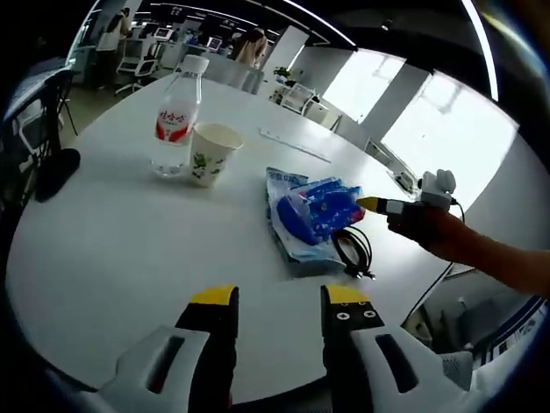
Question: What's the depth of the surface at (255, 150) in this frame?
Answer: around 42.6 cm

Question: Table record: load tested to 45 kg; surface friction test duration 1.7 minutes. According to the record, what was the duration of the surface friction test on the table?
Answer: The surface friction test lasted 1.7 minutes.

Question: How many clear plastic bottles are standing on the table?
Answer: One bottle.

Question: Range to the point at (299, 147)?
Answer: around 58.8 cm

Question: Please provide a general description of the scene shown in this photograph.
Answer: The photograph shows an office with a large white table in the foreground, on which several everyday items have been placed. Gripper jaws are visible at the bottom edge, and an arm reaches in from the right with a device near the items. Chairs, people and bright windows can be seen in the background.

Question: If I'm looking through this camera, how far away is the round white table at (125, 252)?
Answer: around 14.3 cm

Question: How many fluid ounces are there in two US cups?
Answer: There are 16 US fluid ounces in two US cups.

